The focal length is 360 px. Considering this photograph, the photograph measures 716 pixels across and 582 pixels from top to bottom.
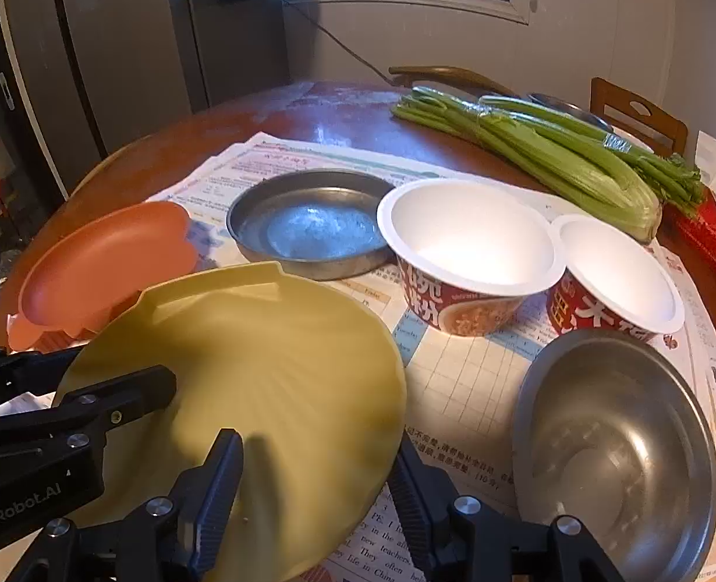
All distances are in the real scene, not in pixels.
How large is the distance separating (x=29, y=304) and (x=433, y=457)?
300mm

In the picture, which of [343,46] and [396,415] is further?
[343,46]

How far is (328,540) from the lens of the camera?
0.085 m

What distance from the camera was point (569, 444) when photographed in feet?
0.507

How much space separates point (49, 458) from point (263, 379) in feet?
0.310

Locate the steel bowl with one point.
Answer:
(614, 461)

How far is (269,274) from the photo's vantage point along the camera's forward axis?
0.164m

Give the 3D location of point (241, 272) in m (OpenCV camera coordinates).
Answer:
(-0.055, -0.010, 0.164)

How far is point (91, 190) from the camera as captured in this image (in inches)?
14.73

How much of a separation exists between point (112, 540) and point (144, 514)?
0.037ft

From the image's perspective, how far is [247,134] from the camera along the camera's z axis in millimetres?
458

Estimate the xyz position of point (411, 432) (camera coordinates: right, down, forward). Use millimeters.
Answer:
(26, 66, 159)

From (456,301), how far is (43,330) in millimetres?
252

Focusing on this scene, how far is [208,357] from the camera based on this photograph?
15.2cm

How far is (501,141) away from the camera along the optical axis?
15.54 inches

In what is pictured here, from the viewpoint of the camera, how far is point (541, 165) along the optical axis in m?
0.359

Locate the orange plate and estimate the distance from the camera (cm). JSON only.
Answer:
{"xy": [109, 269], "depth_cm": 23.1}

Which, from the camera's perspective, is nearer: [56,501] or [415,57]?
[56,501]

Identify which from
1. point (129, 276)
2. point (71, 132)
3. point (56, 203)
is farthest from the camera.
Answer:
point (56, 203)
